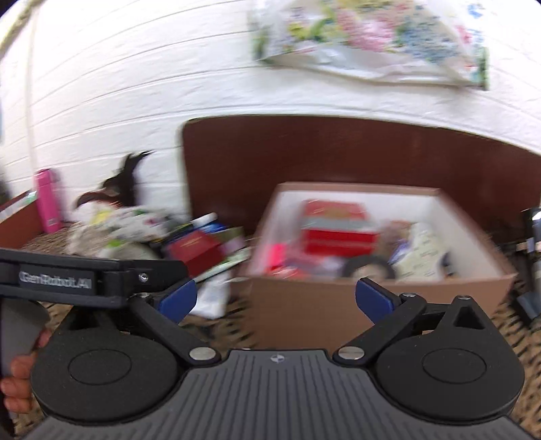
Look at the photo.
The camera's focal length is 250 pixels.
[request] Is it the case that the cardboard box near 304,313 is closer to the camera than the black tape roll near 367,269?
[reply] Yes
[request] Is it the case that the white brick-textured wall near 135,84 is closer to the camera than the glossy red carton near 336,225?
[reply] No
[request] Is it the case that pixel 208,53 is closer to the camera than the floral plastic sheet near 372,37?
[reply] No
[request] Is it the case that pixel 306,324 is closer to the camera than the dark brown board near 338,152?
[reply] Yes
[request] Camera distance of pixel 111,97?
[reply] 46.2 centimeters
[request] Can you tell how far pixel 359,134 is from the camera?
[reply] 41.3 centimeters
